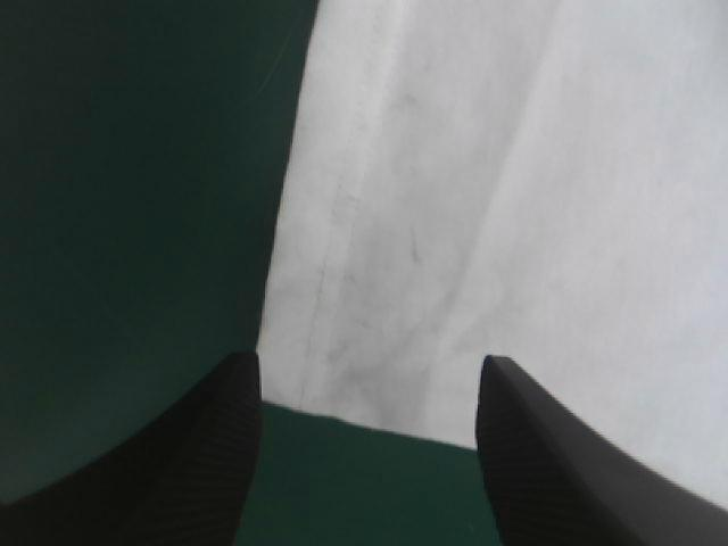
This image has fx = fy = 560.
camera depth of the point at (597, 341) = 0.144 meters
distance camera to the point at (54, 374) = 0.167 meters
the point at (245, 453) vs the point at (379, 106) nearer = The point at (245, 453)
